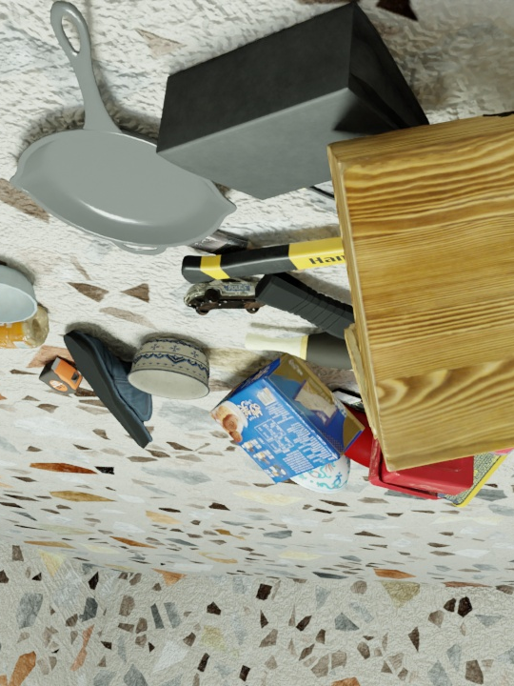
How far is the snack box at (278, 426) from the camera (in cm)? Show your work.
Endpoints: (247, 378), (327, 464)
True size ≈ 17.0 cm
Size in pixels = sqrt((327 - 247)^2 + (464 - 378)^2) = 117 px
Focal length ≈ 870 px
Distance = focal length * true size / size in pixels = 870 * 17.0 / 117 = 126.4 cm
